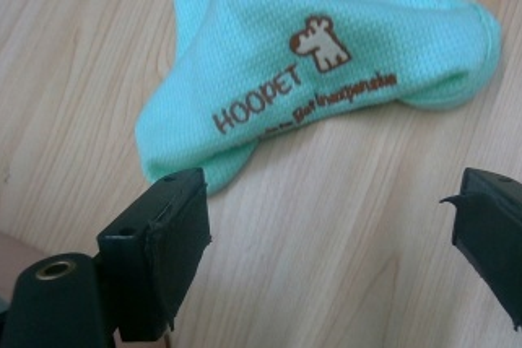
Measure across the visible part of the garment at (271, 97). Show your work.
Physical size ~ 15.0 cm
Opposite edges: (150, 97), (470, 97)
Size in the image = 470 - 150 = 320 px
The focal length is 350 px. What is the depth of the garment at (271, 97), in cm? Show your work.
Distance = focal length * physical size / size in the image = 350 * 15.0 / 320 = 16.4 cm
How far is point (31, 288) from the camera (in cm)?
6.4
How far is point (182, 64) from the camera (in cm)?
16.5
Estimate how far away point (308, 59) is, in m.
0.15
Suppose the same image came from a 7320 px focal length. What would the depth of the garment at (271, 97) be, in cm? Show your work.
Distance = focal length * physical size / size in the image = 7320 * 15.0 / 320 = 343.1 cm
